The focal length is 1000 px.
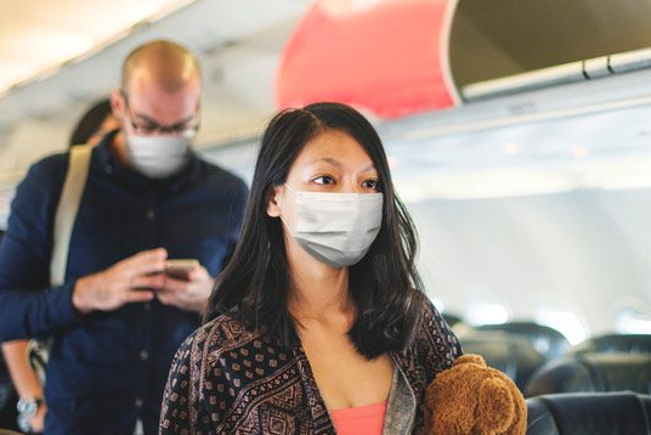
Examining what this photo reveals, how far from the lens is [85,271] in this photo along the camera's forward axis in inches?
117

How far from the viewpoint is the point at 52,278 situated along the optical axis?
9.90 ft

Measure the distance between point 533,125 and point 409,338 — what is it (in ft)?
8.62

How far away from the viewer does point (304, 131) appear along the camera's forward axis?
6.52ft

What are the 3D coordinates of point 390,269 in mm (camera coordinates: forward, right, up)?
(2083, 135, -107)

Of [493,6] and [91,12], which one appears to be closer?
[493,6]

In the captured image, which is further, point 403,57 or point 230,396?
point 403,57

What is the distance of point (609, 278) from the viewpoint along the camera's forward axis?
7.89 meters

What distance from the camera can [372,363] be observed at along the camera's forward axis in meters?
2.02

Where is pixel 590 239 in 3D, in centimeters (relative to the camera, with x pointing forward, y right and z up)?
(785, 208, -18)

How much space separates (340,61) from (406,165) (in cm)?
177

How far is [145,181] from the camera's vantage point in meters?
3.01

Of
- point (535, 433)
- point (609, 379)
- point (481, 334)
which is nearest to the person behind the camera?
point (535, 433)

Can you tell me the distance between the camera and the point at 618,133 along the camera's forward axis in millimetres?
4585

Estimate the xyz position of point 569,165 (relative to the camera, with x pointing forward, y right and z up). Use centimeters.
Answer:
(610, 148, 31)

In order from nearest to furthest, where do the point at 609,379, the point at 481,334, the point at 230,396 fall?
the point at 230,396
the point at 609,379
the point at 481,334

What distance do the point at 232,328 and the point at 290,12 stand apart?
435 centimetres

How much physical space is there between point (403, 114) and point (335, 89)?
1.50 feet

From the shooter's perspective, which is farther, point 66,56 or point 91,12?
point 66,56

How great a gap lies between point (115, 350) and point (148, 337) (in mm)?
101

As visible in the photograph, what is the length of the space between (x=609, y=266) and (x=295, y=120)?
20.6ft

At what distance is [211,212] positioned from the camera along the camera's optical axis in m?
3.07

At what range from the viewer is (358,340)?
2.03 m
